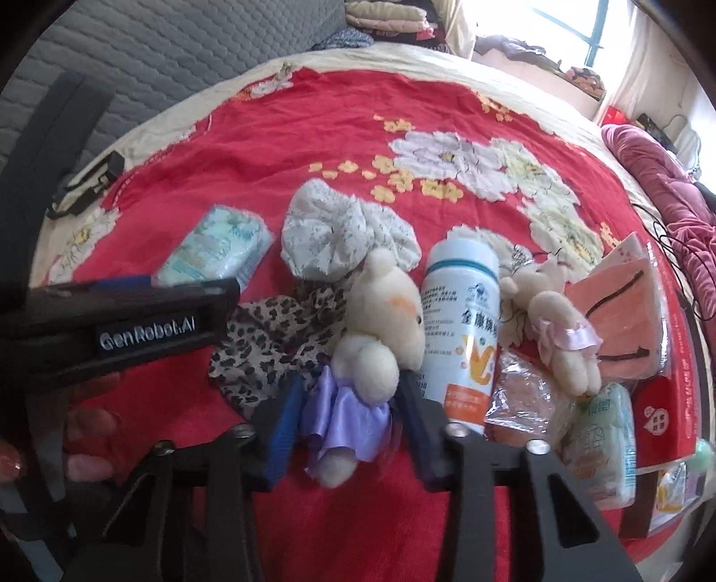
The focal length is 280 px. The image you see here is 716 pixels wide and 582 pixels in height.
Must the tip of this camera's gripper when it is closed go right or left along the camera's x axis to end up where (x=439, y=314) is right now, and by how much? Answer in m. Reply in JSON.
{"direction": "right", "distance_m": 0.042}

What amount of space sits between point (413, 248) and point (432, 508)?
149 millimetres

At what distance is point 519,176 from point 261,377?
372mm

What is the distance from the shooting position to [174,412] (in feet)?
0.425

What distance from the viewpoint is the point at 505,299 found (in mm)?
174

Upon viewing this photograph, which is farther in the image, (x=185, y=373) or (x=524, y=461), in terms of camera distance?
(x=185, y=373)

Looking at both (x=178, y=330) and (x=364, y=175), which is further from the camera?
(x=364, y=175)

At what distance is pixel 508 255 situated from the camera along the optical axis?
204 millimetres

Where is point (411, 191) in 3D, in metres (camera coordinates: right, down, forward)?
(0.056, -0.107, 0.239)

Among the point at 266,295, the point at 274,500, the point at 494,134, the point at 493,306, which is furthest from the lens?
the point at 494,134

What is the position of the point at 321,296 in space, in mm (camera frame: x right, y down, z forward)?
(-17, -5, 147)

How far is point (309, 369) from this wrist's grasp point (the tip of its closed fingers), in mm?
23

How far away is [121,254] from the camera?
0.180 m

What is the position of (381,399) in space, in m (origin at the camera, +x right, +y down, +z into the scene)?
(0.011, 0.035, 0.100)

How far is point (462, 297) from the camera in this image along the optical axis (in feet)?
0.440

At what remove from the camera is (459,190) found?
9.51 inches

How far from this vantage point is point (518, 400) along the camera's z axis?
0.119m

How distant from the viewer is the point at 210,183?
236mm

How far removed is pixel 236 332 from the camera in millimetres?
152

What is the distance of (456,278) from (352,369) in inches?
3.02

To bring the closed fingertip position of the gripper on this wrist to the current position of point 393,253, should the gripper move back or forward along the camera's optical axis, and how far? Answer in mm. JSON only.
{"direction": "forward", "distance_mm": 22}

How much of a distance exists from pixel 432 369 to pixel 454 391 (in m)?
0.015

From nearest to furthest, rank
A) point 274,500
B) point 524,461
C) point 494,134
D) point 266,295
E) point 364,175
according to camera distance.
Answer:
point 524,461 → point 274,500 → point 266,295 → point 364,175 → point 494,134

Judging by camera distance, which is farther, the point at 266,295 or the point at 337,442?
the point at 266,295

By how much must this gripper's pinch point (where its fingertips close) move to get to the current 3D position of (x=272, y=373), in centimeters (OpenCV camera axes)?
(-4.2, -0.2, 0.5)

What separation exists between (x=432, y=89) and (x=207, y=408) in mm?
601

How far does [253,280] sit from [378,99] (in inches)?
16.02
